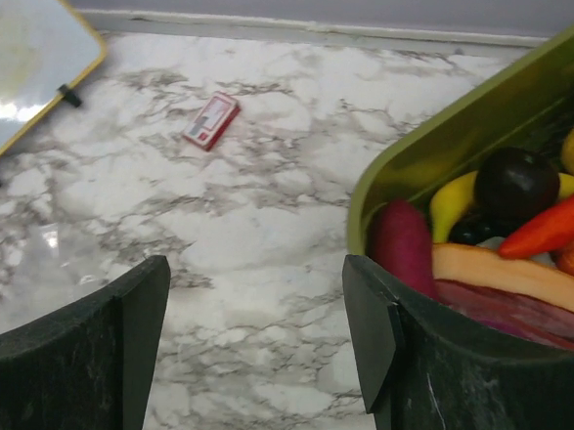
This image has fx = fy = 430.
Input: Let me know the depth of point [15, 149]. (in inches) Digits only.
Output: 21.8
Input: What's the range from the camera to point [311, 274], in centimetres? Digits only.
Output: 44.2
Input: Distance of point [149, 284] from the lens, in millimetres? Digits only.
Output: 122
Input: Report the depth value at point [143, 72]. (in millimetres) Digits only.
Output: 566
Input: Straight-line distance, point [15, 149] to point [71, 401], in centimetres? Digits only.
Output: 59.3
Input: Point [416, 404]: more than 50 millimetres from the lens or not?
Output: yes
